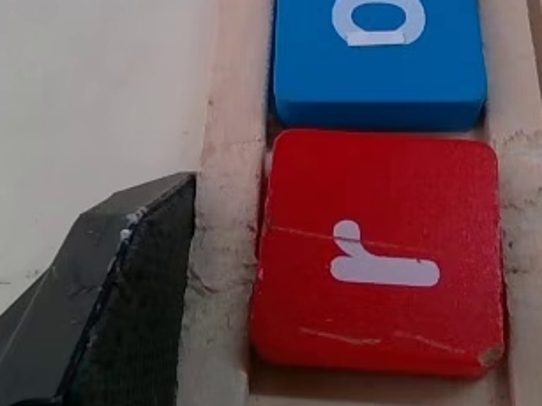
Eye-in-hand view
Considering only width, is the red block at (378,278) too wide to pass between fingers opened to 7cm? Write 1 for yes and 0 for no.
0
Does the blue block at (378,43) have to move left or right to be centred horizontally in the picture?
left
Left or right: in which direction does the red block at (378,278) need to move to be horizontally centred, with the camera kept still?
left
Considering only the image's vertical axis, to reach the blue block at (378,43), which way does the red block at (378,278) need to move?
up
